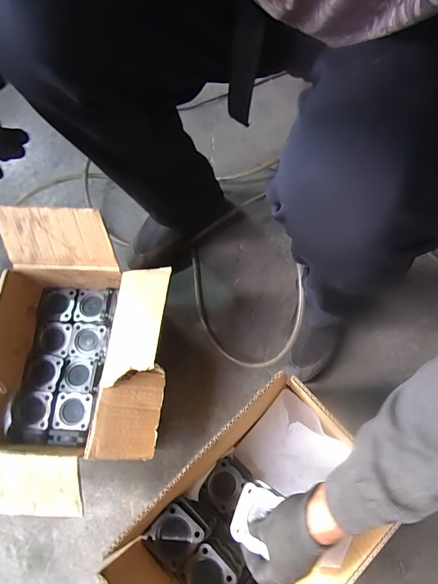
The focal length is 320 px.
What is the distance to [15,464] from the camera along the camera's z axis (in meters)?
0.51

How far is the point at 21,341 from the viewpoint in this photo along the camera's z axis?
24.65 inches

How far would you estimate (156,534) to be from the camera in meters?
0.43

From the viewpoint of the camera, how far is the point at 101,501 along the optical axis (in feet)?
1.99

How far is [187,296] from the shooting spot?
72.2cm

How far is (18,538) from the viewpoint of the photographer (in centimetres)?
60.0

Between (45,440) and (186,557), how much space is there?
332mm

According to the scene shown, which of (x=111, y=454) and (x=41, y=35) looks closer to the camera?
(x=41, y=35)

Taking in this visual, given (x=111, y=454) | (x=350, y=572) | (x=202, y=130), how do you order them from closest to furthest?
(x=350, y=572)
(x=111, y=454)
(x=202, y=130)

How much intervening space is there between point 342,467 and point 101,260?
0.50 meters

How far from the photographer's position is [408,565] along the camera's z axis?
488 mm

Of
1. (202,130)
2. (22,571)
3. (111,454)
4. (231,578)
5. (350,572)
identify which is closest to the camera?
(350,572)

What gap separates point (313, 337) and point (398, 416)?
0.38m

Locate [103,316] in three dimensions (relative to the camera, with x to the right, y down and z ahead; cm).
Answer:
(-22.5, 5.8, 65.9)

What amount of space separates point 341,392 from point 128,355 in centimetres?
42.2

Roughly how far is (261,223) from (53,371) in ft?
1.75

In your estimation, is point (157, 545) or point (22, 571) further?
point (22, 571)

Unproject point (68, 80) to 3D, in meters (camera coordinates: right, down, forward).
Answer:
(-0.128, -0.178, 0.323)

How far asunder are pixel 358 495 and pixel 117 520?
54.1cm

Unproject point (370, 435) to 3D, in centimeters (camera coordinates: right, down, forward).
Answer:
(13.1, 12.6, 24.8)

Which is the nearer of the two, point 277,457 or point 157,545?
point 157,545

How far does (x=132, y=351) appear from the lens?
1.688 ft

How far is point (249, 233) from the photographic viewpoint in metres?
0.76
